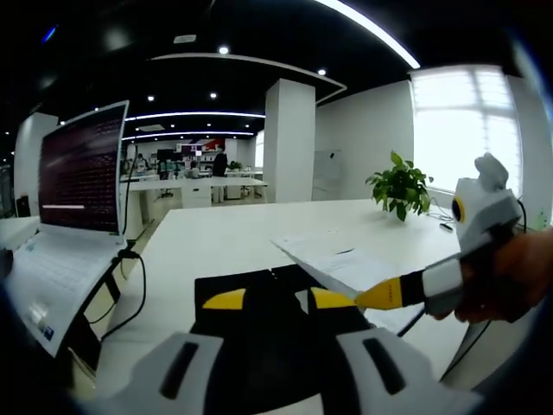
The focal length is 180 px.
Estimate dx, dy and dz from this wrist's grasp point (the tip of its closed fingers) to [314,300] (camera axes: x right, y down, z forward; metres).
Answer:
(0.017, -0.005, -0.022)

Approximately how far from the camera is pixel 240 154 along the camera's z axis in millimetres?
6265

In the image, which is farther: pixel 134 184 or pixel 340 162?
pixel 340 162

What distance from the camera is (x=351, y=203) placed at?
1.314m

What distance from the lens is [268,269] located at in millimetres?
439

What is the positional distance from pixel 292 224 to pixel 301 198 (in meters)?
2.468

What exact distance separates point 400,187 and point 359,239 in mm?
429

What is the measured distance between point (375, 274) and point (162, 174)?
18.636 feet

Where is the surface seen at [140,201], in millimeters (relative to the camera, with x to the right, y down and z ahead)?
(-2248, -107, 2345)

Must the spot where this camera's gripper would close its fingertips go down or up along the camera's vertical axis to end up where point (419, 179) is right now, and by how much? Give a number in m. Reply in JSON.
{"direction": "up", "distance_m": 0.211}

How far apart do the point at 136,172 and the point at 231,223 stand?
543.3cm

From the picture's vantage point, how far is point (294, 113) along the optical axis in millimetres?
2780

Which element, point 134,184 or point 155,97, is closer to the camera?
point 134,184

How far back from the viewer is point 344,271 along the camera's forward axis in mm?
412

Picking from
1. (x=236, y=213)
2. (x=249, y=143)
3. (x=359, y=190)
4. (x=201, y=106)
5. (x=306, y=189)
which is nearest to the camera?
(x=236, y=213)

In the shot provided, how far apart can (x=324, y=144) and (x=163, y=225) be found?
3719mm

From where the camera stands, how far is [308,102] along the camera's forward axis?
282.1 centimetres

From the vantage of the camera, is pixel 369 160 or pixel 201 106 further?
pixel 201 106

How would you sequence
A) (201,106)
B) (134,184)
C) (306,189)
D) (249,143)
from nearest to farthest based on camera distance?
(134,184), (306,189), (201,106), (249,143)

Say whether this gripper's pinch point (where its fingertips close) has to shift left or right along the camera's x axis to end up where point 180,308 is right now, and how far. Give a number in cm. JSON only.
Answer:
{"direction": "left", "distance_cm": 19.0}

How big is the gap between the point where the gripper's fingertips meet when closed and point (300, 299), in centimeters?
24.8

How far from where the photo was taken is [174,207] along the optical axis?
11.989 feet

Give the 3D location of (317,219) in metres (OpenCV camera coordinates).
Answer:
(0.192, 0.057, 0.881)

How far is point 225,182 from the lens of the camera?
8.454 ft

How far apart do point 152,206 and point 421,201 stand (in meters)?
3.667

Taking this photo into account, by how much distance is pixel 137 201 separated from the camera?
81.55 inches

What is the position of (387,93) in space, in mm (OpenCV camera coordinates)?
(1795, -1873, 2164)
